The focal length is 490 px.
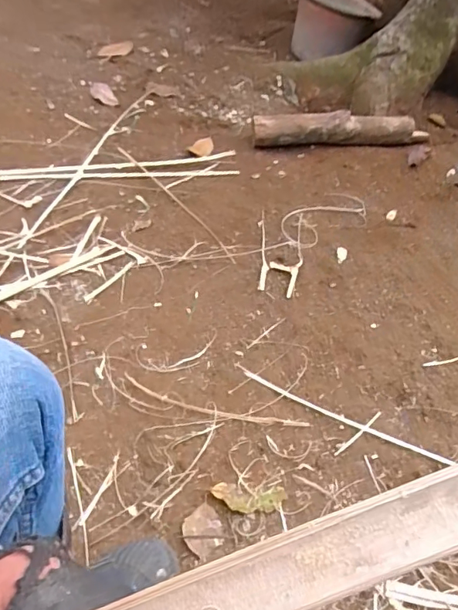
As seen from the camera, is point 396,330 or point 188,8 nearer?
point 396,330

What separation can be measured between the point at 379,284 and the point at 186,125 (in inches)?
27.35

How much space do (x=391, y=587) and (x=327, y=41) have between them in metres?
1.53

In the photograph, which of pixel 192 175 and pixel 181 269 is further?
pixel 192 175

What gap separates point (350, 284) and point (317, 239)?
133 mm

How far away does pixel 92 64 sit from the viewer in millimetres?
1465

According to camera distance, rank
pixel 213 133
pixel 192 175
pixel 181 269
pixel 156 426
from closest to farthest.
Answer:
pixel 156 426
pixel 181 269
pixel 192 175
pixel 213 133

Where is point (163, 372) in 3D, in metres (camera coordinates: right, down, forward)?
(-0.104, 0.108, 0.793)

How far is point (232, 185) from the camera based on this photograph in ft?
3.79

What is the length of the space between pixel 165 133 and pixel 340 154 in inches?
17.54

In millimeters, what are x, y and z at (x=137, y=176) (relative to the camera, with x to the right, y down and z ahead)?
(-205, -288, 1142)

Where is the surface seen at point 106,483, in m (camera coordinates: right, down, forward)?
(-0.170, 0.248, 0.683)

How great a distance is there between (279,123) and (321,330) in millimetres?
594

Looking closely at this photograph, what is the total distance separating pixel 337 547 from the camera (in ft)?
0.65

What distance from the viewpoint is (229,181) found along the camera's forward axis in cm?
116.6

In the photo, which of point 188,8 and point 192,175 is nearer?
point 192,175

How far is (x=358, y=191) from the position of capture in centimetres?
116.5

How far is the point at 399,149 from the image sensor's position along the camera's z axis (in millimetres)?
1282

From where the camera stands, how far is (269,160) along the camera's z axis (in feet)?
3.99

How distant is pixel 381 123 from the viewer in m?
1.26

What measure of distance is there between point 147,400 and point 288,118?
79.9 cm

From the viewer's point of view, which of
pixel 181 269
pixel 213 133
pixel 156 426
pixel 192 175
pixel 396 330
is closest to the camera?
pixel 156 426

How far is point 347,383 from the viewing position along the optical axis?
2.611 ft
